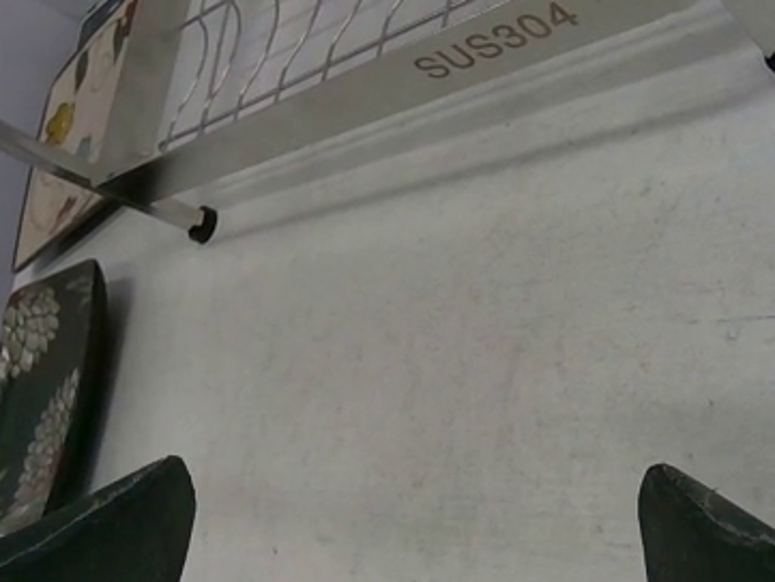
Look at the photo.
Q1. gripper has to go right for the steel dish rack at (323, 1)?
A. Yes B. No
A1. B

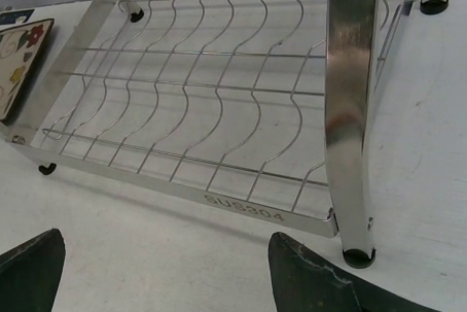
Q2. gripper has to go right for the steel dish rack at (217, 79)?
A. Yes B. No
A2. A

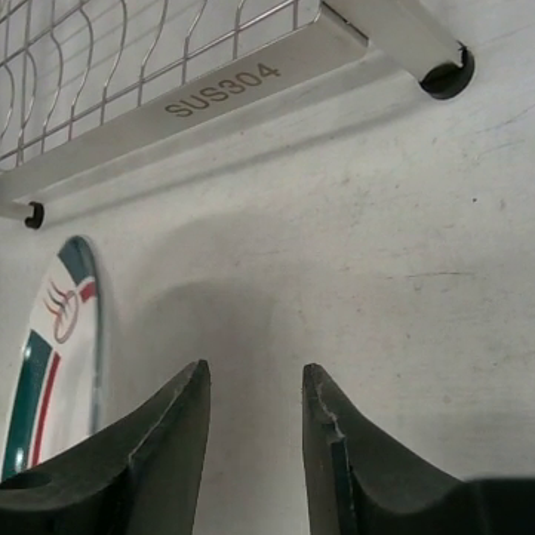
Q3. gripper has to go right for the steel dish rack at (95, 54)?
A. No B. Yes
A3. A

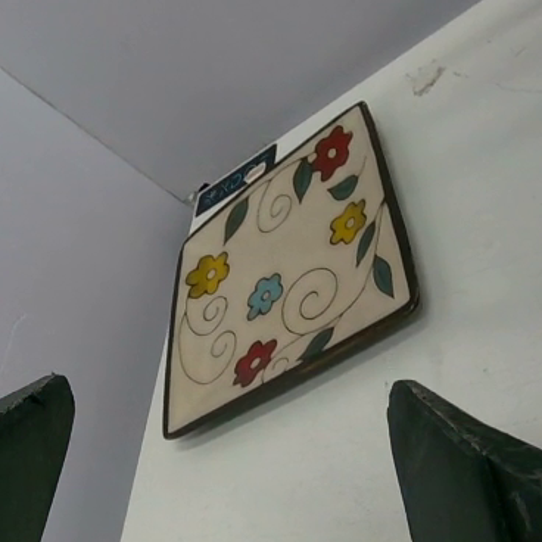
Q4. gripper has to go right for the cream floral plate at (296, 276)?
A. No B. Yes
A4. B

